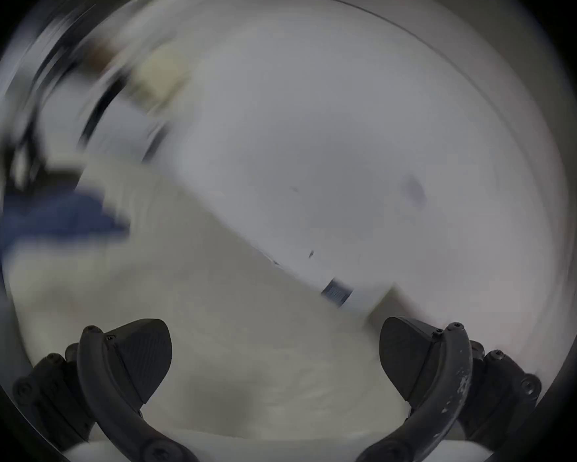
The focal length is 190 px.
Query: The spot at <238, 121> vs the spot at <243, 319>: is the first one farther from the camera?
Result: yes
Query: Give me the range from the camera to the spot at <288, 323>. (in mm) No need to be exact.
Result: Roughly 615 mm.
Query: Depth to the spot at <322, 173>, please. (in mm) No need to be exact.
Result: I'd estimate 1151 mm.
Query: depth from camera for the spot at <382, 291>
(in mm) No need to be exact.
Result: That's 1204 mm.
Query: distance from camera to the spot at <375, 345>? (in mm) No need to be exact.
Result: 686 mm or so.
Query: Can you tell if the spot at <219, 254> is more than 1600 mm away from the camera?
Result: no
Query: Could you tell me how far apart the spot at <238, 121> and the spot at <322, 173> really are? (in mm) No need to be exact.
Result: I'd say 710 mm.
